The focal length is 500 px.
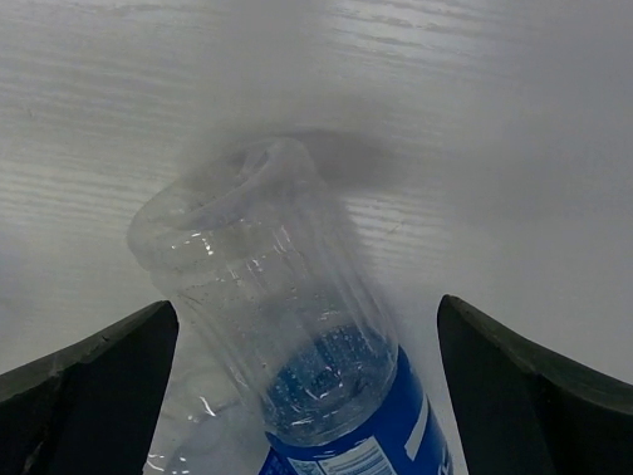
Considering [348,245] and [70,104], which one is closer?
[70,104]

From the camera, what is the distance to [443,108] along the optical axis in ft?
0.62

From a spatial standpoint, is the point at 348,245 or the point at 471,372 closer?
the point at 471,372

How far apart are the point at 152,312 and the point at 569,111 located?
171 millimetres

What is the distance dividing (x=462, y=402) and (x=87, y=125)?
15.8 centimetres

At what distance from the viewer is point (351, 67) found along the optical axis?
181 millimetres

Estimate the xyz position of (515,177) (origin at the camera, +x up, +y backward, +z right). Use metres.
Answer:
(0.025, -0.203, 0.082)

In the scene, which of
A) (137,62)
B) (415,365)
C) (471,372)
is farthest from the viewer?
(415,365)

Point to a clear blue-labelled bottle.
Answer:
[285,303]

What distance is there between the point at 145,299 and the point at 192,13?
0.381ft

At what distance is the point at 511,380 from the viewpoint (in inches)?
3.51

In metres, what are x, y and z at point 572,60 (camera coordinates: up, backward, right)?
(0.067, -0.185, 0.097)

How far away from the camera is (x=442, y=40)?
17.9 cm

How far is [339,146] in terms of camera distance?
0.19 m

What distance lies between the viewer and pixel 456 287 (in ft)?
0.73

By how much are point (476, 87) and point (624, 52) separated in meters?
0.06

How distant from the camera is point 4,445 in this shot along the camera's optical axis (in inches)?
2.75

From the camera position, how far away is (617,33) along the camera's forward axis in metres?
0.18
